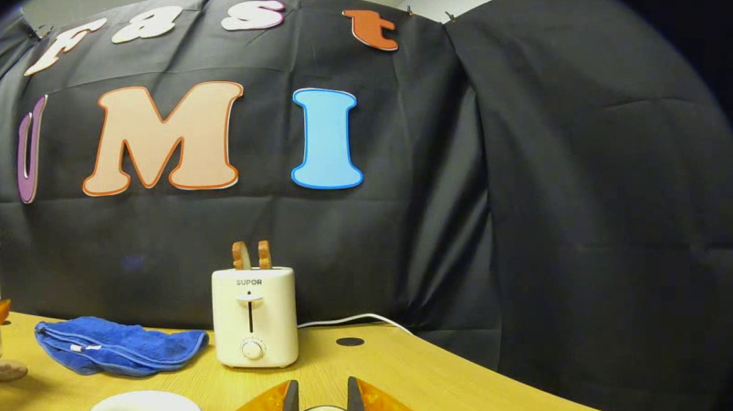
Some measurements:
Q: Point [281, 217] — depth? Tell me briefly.
A: It's 0.650 metres away.
Q: Point [424, 211] — depth? Tell me briefly.
A: Looks like 0.760 metres.
Q: Between point [434, 110] and point [293, 170], which is nearer the lens? Tell me briefly.
A: Point [293, 170].
Q: Please report the distance between the lens and point [236, 91]. Tell me briefly.
A: Depth: 0.654 metres.
